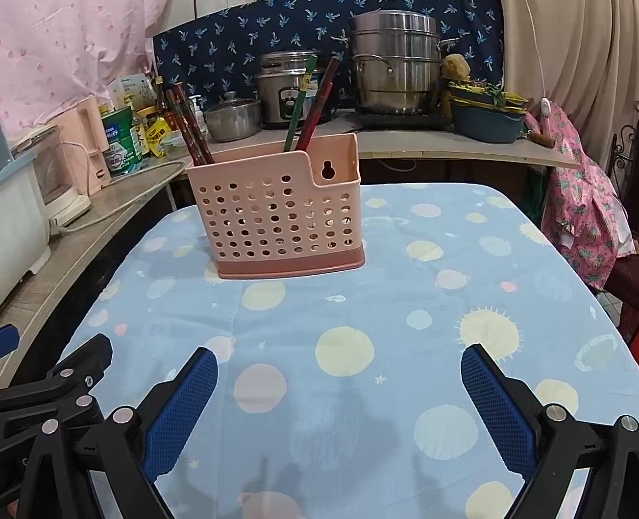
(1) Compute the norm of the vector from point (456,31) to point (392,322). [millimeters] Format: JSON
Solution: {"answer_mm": 1199}
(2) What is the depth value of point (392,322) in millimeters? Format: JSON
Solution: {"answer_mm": 282}
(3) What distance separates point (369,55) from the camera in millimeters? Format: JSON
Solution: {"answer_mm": 693}
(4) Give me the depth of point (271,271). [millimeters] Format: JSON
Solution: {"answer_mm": 361}
